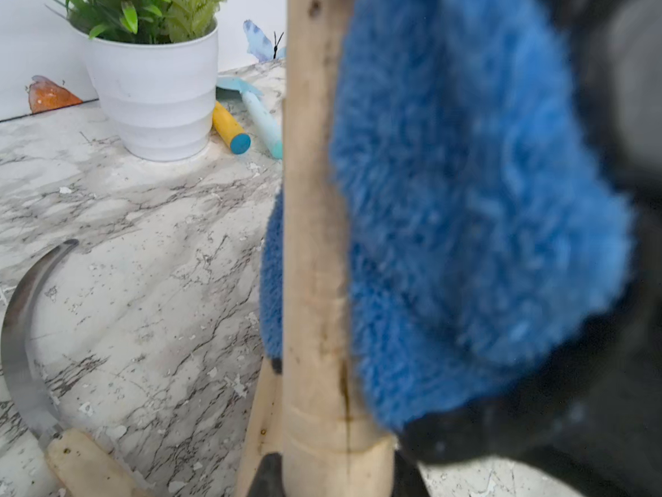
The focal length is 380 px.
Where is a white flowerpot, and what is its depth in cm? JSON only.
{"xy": [154, 83], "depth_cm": 33.0}
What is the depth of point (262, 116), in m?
0.433
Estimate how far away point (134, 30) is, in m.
0.298
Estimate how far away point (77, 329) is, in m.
0.265
